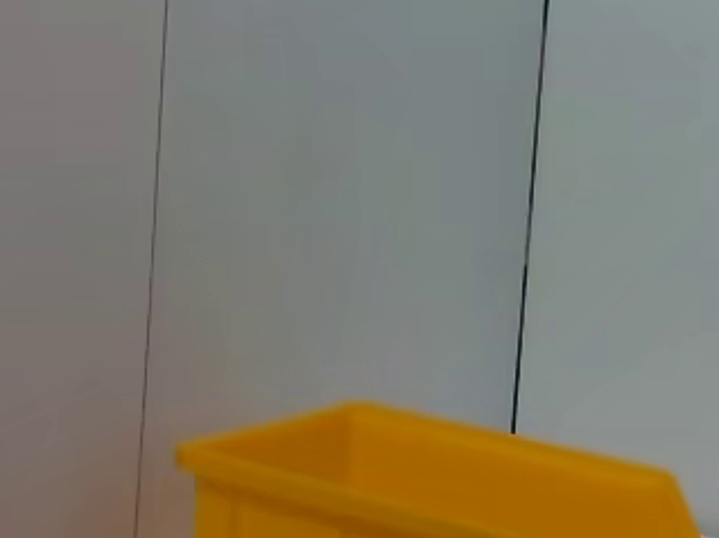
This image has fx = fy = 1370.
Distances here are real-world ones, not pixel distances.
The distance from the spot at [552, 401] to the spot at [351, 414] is 33.7 centimetres.
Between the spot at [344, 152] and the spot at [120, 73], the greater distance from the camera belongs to the spot at [344, 152].
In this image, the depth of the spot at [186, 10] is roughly 66.3 centimetres.
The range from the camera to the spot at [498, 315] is 99.6 centimetres.
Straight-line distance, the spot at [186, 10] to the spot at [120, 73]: 5.5 centimetres.
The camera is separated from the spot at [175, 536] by 70.7 centimetres.
